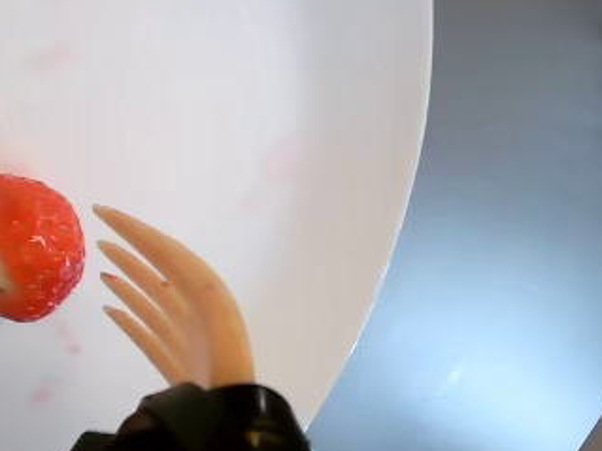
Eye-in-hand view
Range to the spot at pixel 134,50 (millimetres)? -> Around 236 millimetres.
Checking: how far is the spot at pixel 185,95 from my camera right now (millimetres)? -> I'd estimate 251 millimetres.
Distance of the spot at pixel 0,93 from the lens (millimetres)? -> 217 millimetres.
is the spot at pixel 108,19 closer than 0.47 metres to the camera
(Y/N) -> Y
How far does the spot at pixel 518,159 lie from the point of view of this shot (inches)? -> I'd estimate 14.1 inches.
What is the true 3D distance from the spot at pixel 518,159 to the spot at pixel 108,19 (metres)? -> I get 0.165 metres.
